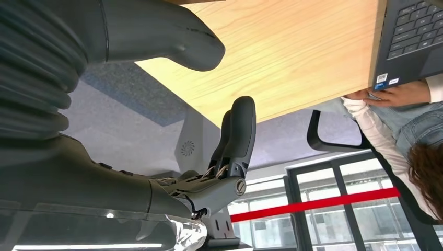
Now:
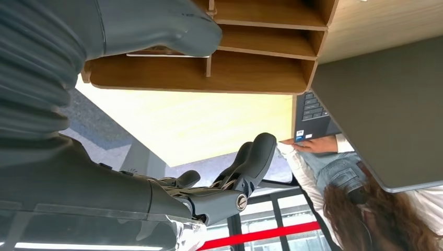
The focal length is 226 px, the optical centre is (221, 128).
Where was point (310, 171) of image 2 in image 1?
[386, 130]
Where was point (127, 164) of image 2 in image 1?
[183, 137]
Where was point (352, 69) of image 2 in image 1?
out of view
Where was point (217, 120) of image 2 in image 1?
[274, 72]
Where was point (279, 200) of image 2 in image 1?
[341, 167]
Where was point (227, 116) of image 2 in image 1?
[287, 66]
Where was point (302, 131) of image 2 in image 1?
[385, 75]
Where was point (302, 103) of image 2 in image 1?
[391, 32]
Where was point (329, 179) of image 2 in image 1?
[416, 137]
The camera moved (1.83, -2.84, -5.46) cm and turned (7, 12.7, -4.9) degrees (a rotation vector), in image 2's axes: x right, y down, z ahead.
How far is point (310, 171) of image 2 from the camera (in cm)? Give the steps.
Same point in image 1: (386, 130)
Lens distortion: small
Corrected for the turn = (386, 130) rotated by (-7, -12.7, 4.9) degrees = (319, 167)
Parallax in x = 319 - 310 = 9 px, too small to triangulate
Estimated depth ~ 91.5 cm
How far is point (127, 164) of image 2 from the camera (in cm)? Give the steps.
Same point in image 1: (183, 137)
Lens distortion: small
Corrected for the turn = (183, 137) rotated by (-7, -12.7, 4.9) degrees = (126, 161)
Parallax in y = 161 - 164 = -3 px, too small to triangulate
Estimated depth ~ 132.4 cm
